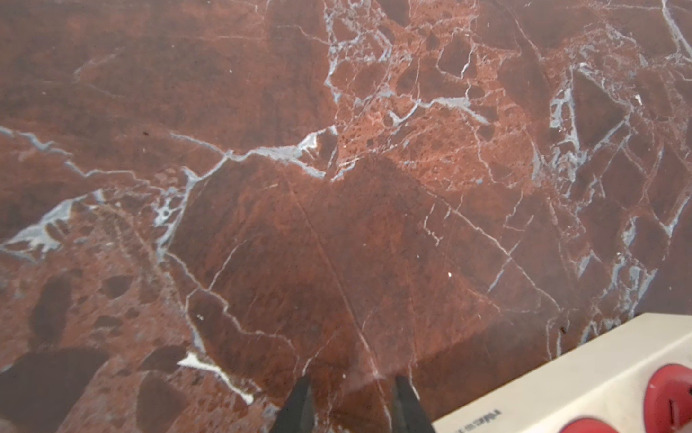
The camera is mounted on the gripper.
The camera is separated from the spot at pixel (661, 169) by 17.7 cm.
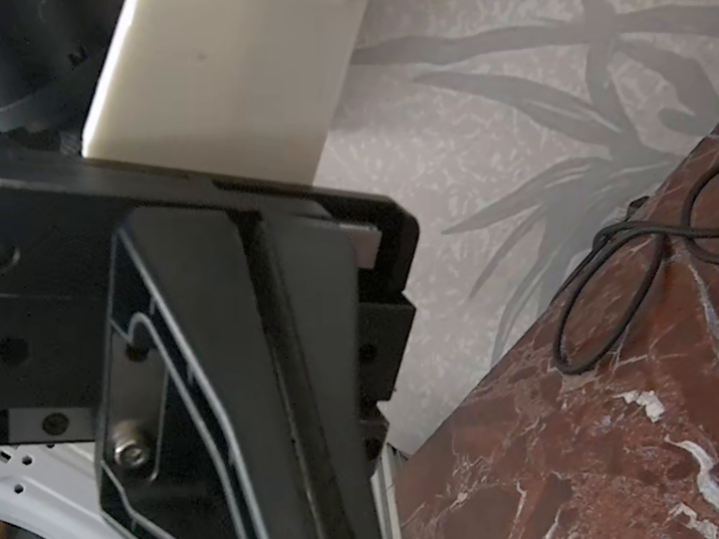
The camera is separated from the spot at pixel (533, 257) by 73.7 cm.
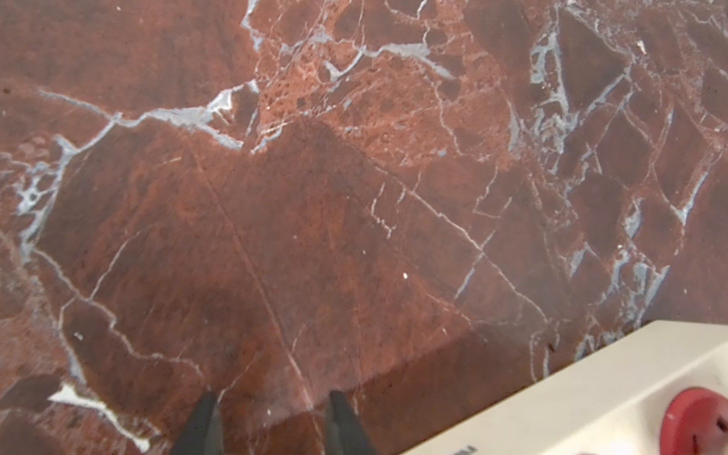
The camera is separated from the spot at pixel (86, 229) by 10.1 cm.
